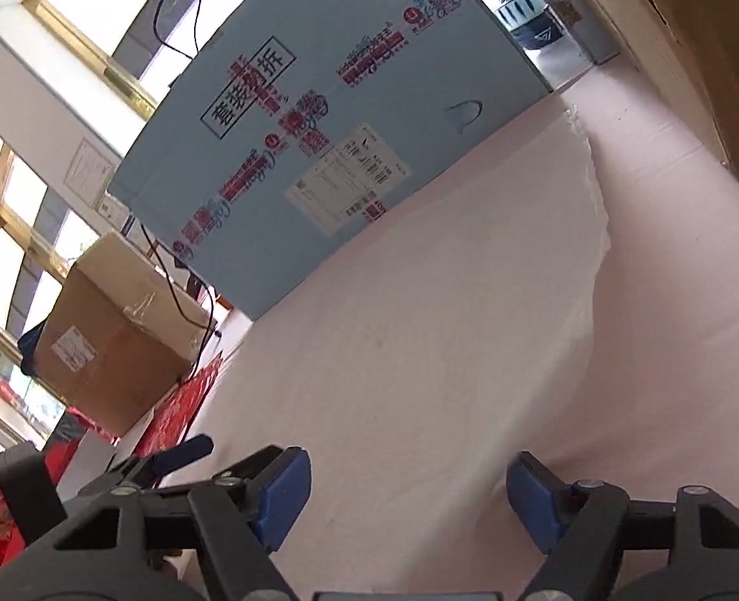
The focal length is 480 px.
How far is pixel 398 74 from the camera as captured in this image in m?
0.442

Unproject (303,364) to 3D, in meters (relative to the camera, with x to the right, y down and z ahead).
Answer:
(-0.055, 0.053, 0.396)

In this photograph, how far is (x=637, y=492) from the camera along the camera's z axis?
118 mm

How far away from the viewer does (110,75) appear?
2.124 metres

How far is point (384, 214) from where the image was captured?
536 mm

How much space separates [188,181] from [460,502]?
0.509 metres

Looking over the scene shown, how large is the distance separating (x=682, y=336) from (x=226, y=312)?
0.856 meters

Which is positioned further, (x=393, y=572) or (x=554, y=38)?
(x=554, y=38)

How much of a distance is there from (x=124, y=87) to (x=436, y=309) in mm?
2588

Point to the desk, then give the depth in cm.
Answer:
(732, 372), 11.8 cm

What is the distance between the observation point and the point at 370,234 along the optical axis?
513 mm

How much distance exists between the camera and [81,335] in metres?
0.814

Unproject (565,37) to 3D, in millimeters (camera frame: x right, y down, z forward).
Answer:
(252, -362, 542)

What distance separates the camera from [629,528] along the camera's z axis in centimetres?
7.3

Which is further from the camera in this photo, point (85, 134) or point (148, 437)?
point (85, 134)

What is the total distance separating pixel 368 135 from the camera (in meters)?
0.486

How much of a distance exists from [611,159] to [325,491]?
25.6 cm

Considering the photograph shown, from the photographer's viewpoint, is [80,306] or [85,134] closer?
[80,306]
